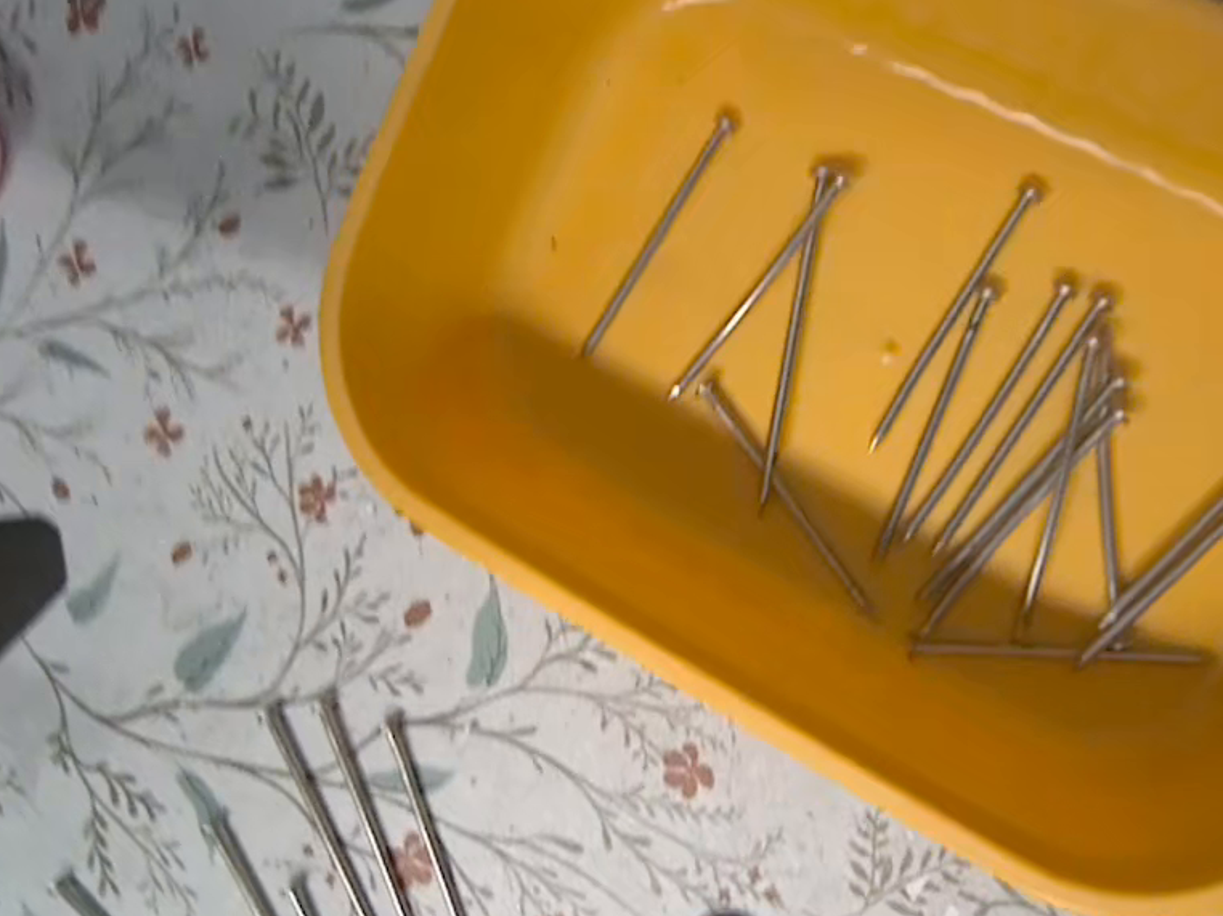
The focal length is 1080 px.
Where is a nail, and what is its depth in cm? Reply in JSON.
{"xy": [719, 135], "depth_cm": 29.9}
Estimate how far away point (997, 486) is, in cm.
28.2
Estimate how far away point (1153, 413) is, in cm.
27.3
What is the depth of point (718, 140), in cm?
30.0
